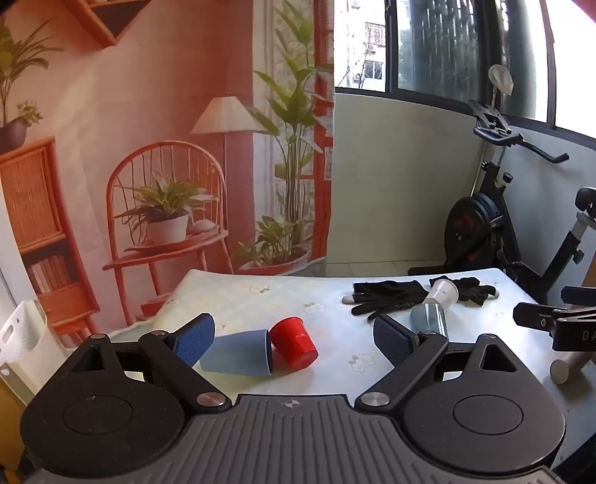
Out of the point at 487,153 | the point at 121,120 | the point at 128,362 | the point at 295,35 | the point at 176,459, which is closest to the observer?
the point at 176,459

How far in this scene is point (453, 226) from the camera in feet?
4.66

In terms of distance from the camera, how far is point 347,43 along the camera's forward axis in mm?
1232

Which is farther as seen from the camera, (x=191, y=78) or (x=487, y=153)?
(x=487, y=153)

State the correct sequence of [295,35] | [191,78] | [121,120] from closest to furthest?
[121,120] < [191,78] < [295,35]

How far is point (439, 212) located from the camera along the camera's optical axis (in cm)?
156.1

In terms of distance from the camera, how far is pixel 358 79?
53.16 inches

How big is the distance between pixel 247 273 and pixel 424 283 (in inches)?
28.10

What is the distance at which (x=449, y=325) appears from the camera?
1.613 feet

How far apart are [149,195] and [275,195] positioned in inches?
18.72

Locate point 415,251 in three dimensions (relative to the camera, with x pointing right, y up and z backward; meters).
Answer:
(0.780, 0.000, -1.672)

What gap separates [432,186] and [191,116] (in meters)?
1.36

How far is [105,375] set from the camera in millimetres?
61

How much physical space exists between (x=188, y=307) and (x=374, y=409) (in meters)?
0.55

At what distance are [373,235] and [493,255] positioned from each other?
72.4 centimetres

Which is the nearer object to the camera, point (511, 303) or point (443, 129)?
point (511, 303)

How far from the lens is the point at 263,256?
1138 mm

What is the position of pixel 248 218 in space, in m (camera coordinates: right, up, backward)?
(-0.170, 0.124, -1.033)

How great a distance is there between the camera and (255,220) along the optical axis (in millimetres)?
1055

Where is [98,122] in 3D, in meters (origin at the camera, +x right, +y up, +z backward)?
(-0.549, 0.365, -0.579)

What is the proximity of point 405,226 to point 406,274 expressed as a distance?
0.29 m

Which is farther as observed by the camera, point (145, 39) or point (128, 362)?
point (145, 39)

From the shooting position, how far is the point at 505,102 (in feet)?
4.00
